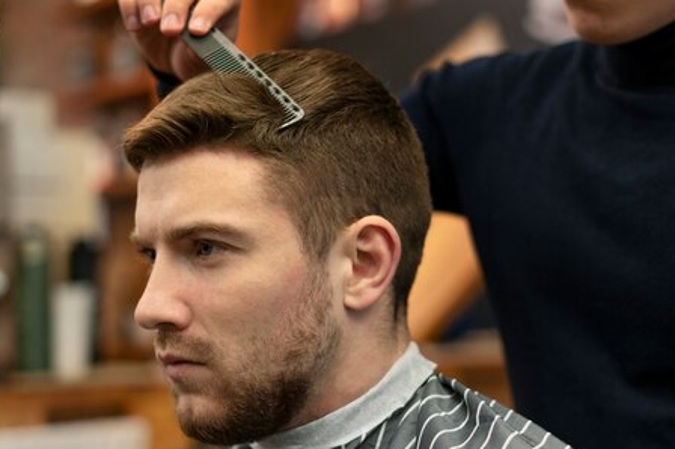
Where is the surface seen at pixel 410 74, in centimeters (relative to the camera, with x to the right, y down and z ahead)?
(26, -52, 392)

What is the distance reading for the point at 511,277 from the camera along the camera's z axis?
5.17 ft

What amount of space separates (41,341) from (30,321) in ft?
0.24

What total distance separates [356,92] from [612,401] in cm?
51

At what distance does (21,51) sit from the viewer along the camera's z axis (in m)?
7.71

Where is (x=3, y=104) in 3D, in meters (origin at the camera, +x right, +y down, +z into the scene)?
(-1.12, -0.40, 3.79)

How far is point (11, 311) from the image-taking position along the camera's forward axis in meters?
3.53

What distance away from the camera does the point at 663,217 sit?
138 cm

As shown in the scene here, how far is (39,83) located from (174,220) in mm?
6567

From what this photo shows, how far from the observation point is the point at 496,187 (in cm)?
161

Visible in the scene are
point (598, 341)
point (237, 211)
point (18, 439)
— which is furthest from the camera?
point (18, 439)

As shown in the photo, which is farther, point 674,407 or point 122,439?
point 122,439

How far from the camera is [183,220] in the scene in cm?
123

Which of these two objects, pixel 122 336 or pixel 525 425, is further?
pixel 122 336

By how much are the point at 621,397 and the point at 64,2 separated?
597 centimetres

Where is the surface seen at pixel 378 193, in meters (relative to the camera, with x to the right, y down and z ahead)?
(0.05, -0.04, 1.34)

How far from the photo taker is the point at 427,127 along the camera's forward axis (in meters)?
1.73

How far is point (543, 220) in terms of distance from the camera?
1523mm

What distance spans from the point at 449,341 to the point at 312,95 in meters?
2.41

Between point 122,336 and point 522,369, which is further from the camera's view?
point 122,336

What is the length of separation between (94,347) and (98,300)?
0.25 m

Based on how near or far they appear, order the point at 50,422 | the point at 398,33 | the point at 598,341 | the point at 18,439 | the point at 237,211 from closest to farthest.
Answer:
the point at 237,211 → the point at 598,341 → the point at 18,439 → the point at 50,422 → the point at 398,33

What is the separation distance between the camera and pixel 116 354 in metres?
4.42
